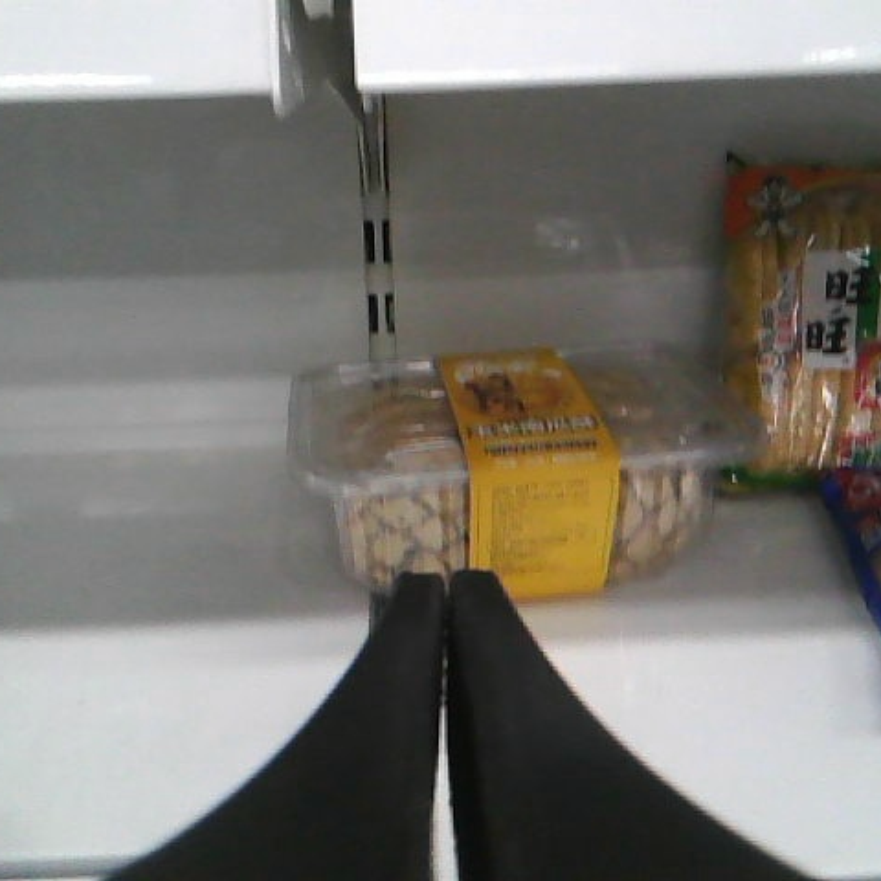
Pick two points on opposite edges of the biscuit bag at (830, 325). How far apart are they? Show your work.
True size: about 18.4 cm
Edge pixels: (829, 466), (833, 167)
Apparent size = sqrt((833 - 829)^2 + (466 - 167)^2) = 299 px
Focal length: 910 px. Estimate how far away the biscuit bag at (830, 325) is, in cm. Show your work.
Distance from the camera = focal length * true size / apparent size = 910 * 18.4 / 299 = 56.0 cm
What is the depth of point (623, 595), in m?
0.48
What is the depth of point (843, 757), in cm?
37.8
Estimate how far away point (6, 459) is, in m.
0.65
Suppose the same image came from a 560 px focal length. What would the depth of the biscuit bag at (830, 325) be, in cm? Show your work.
Distance from the camera = focal length * true size / apparent size = 560 * 18.4 / 299 = 34.5 cm
